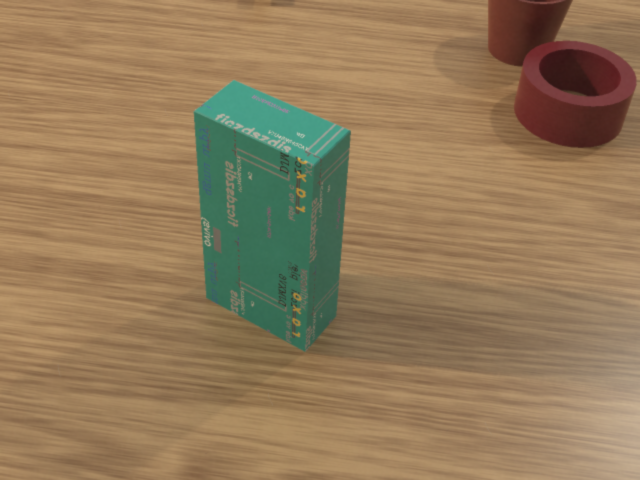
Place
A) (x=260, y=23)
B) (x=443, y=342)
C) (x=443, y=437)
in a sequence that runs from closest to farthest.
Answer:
(x=443, y=437)
(x=443, y=342)
(x=260, y=23)

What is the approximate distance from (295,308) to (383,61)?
15.16 inches

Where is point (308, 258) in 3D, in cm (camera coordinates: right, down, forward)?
(-0.8, 1.2, 63.1)

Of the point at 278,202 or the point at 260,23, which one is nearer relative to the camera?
the point at 278,202

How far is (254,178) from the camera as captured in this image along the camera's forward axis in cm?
61.3

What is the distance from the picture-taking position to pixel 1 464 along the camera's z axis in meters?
0.63

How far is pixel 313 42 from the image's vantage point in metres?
0.99

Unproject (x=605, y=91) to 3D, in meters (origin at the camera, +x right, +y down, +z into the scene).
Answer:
(0.277, -0.144, 0.921)

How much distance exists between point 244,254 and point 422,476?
0.638 feet

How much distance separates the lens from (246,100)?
617 mm

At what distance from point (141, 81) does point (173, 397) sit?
0.38 metres

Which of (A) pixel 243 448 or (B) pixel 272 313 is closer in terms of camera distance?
(A) pixel 243 448

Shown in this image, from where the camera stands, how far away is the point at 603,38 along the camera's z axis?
3.341 ft

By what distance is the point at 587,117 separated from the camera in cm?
86.0

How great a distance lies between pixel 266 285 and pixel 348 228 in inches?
5.52

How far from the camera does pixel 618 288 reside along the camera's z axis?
2.494ft

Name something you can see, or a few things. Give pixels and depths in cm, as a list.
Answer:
- box [271, 210]: 62.3 cm

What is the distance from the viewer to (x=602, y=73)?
0.92m
